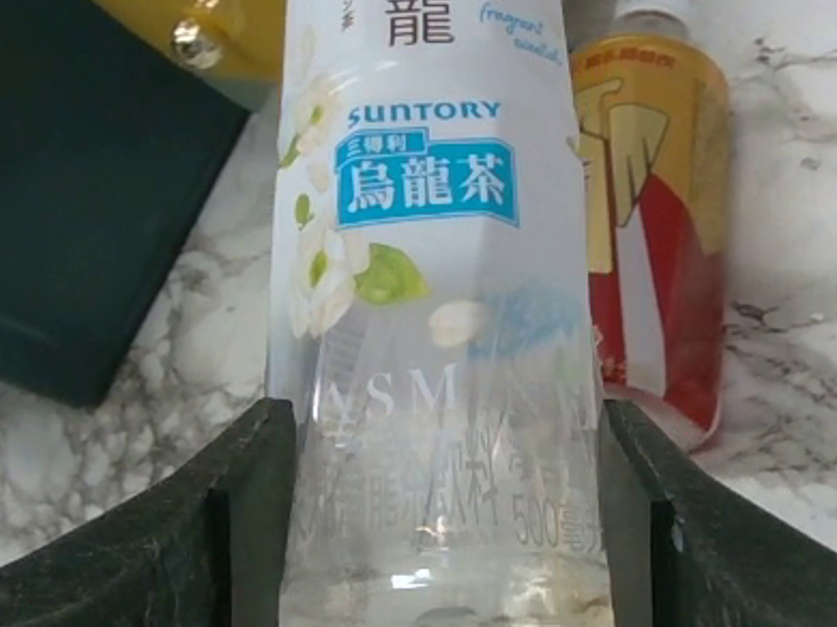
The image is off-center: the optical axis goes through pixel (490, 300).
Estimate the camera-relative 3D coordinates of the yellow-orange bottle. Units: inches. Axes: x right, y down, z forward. (2.2, -3.0, 12.8)
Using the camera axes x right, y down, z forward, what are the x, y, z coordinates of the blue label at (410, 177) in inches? (-0.5, -0.8, 6.1)
